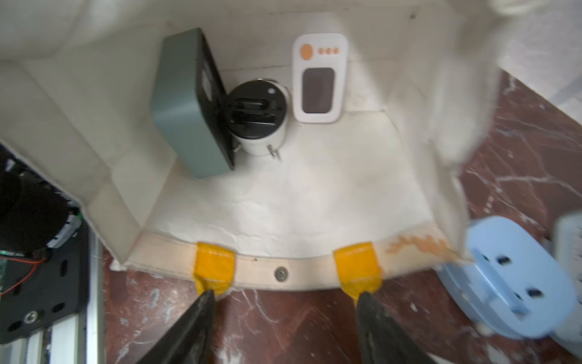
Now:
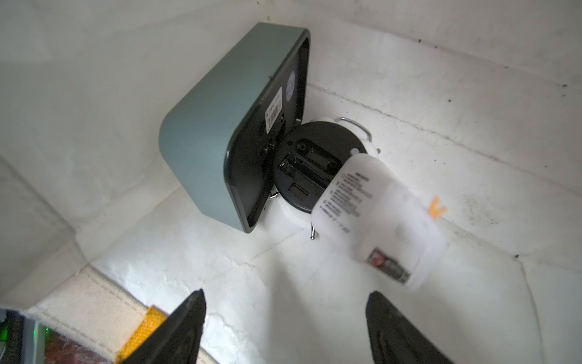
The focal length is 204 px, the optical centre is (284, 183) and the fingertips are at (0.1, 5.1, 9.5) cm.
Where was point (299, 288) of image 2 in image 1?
[282, 195]
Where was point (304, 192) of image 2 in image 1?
[255, 127]
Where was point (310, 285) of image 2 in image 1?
[287, 189]
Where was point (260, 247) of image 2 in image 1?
[244, 187]
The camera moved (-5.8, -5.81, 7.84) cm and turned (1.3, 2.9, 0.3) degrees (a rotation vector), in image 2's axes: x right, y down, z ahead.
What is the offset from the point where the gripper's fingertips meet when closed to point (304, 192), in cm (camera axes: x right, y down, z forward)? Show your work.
In image 1: (255, 127)
Lens distortion: small, but non-square pixels can throw off triangulation
Depth by eye ≈ 16.1 cm
Right of the camera = (x - centre x) × depth / focal length = (304 - 284) × 16.1 / 204 = 1.6 cm
Down from the camera = (y - centre y) × depth / focal length = (192 - 183) × 16.1 / 204 = 0.7 cm
From the fingertips = (right, down, depth) - fingertips = (1.6, 0.7, 16.1) - (0.1, 5.1, 9.5) = (1.5, -4.4, 6.6) cm
Would closing now pinch that exact spot? no
